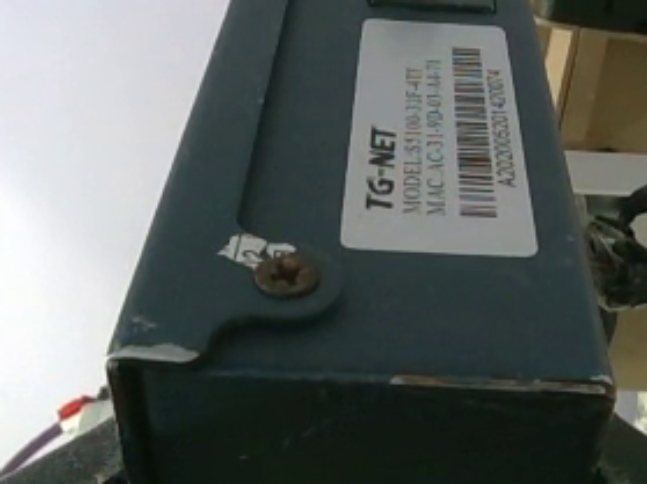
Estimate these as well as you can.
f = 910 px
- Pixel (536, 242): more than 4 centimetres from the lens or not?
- yes
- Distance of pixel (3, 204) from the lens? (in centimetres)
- Roughly 101.2 centimetres.
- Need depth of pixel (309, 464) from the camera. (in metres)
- 0.085 metres from the camera.
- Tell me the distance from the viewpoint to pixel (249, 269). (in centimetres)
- 8.9 centimetres or so.
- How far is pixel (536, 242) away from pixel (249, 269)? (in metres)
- It comes to 0.030 metres.
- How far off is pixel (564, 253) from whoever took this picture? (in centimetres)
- Its depth is about 9.2 centimetres.
